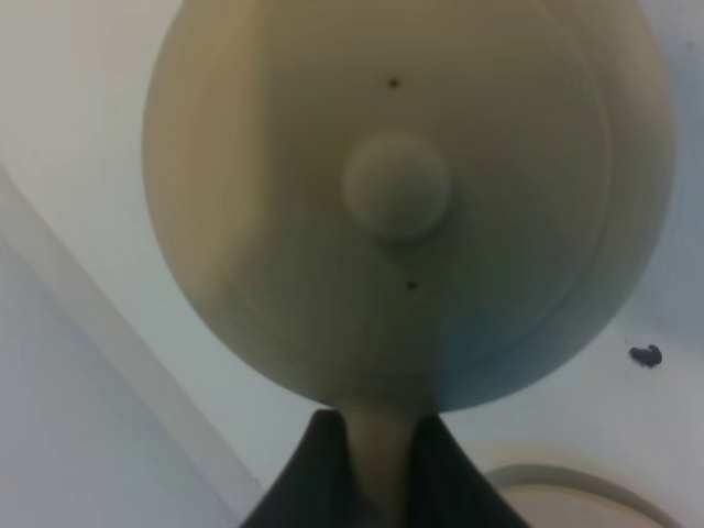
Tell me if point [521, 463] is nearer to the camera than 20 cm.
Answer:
no
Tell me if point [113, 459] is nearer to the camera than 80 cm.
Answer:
yes
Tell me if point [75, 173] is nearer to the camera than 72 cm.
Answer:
yes
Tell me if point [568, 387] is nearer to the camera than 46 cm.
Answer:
yes
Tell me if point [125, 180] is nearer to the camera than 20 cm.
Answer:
no
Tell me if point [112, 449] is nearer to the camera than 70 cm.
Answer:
yes
